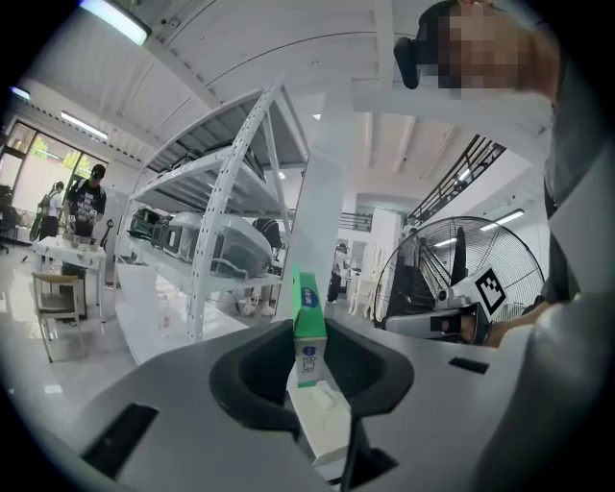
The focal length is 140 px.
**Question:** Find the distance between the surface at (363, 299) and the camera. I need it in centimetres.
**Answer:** 270.1

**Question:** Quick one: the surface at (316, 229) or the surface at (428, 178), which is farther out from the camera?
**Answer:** surface at (428, 178)

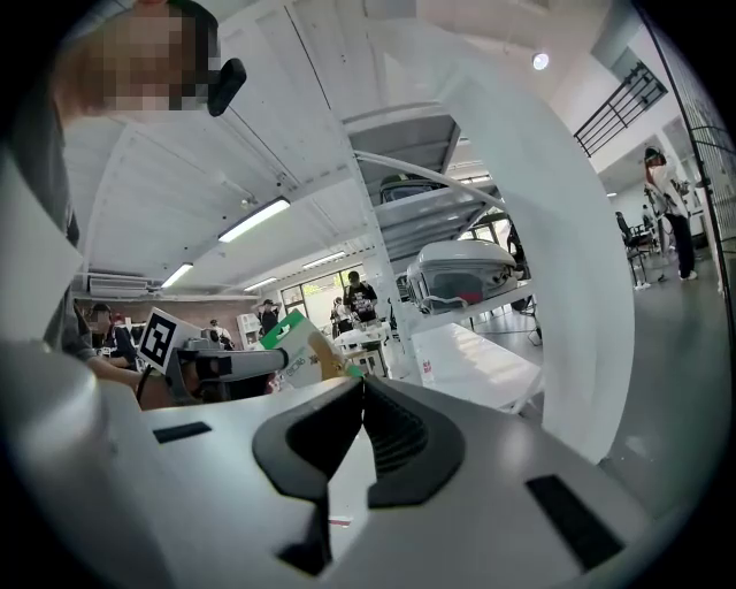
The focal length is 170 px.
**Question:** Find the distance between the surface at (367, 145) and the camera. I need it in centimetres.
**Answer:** 71.1

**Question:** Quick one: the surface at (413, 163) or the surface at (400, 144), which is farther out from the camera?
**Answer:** surface at (413, 163)

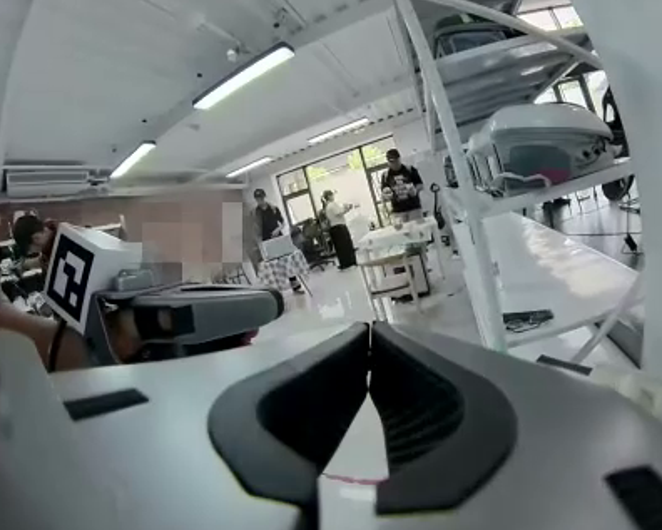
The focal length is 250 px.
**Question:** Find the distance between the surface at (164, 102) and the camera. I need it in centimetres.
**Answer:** 241.5

